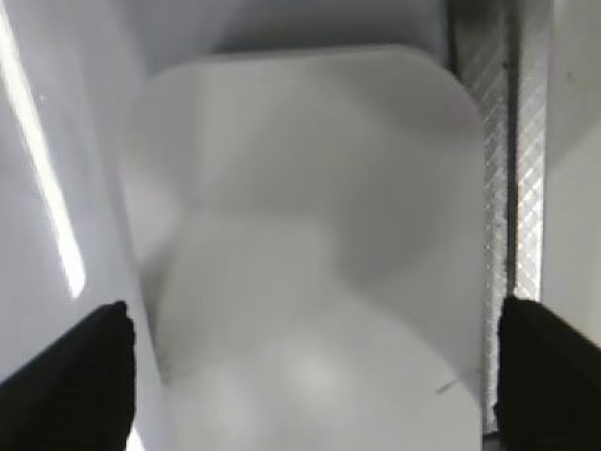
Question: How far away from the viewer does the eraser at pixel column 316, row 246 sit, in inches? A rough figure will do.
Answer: approximately 4 inches

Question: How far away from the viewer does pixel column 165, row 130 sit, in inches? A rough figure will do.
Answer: approximately 4 inches

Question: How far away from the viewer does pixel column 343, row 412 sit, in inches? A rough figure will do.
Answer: approximately 5 inches

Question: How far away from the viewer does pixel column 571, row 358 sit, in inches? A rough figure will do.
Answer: approximately 4 inches

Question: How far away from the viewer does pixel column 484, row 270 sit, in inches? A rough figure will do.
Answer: approximately 4 inches

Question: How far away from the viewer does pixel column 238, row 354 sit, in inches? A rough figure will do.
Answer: approximately 5 inches

